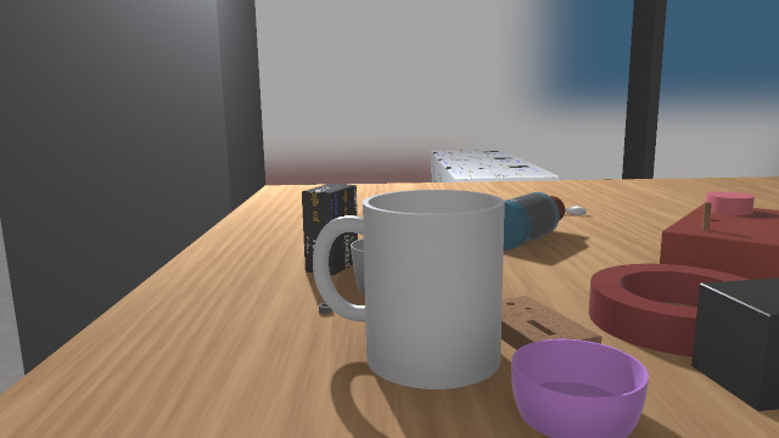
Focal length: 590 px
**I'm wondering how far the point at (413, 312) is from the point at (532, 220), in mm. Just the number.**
304

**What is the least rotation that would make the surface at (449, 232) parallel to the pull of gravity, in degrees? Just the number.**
0

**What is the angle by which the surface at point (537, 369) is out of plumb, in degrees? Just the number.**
11

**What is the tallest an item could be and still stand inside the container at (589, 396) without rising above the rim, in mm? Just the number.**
22

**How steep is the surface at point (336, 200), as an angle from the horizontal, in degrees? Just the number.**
90

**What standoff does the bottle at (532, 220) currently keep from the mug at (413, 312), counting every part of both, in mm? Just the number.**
208

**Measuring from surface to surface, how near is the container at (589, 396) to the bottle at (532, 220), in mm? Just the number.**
261

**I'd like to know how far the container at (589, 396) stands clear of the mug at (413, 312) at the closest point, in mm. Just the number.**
21

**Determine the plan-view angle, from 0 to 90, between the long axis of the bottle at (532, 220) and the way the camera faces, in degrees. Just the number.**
41

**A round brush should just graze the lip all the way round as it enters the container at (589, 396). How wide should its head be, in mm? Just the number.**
60

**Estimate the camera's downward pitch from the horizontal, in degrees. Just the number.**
12

